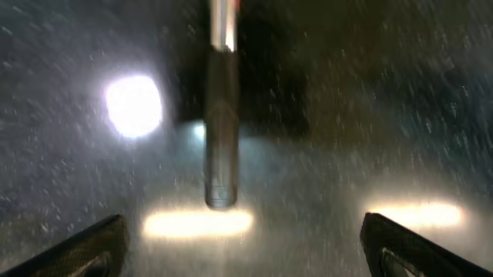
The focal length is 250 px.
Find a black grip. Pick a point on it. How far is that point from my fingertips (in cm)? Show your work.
Where the fingertips would meet: at (245, 218), depth: about 9.9 cm
Black grip: at (223, 89), depth: about 10.4 cm
Forward = object depth - fingertip depth = 10.4 - 9.9 = 0.5 cm
Right of the fingertips: about -0.9 cm
Down from the fingertips: about -5.2 cm
Total distance = sqrt(forward^2 + right^2 + down^2) = sqrt(0.5^2 + (-0.9)^2 + (-5.2)^2) = 5.3 cm
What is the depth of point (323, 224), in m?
0.146
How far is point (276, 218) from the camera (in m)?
0.142
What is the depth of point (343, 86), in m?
0.115
